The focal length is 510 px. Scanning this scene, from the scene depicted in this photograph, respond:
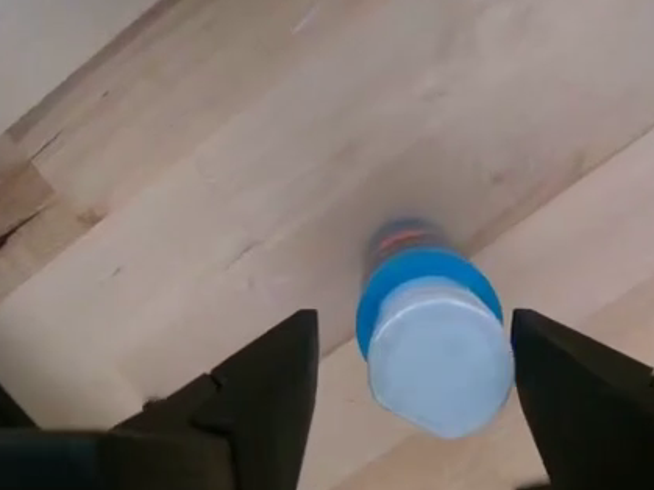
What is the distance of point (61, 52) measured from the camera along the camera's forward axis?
18.6 cm

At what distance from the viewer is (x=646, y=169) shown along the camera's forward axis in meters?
0.172

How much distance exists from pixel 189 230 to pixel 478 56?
4.78 inches

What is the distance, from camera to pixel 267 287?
194 mm

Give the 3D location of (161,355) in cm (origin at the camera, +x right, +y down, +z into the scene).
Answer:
(-6.4, 4.3, 20.2)

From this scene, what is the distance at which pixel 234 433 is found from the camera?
0.203 feet

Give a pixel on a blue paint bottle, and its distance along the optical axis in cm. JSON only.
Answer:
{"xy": [437, 337], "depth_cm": 9.5}

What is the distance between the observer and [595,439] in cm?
7.0

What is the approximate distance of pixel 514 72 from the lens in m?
0.172

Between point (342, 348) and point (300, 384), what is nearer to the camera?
point (300, 384)

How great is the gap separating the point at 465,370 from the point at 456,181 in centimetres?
9.9

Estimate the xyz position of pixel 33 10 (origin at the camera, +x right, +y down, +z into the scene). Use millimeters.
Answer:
(-102, -82, 184)

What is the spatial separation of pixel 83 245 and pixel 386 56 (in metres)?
0.132

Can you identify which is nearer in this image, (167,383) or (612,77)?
(612,77)

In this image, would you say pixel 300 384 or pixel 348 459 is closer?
pixel 300 384

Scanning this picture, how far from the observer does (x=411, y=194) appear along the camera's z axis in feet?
0.598

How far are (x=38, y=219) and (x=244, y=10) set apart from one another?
109 mm

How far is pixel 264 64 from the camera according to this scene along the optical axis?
0.589 ft
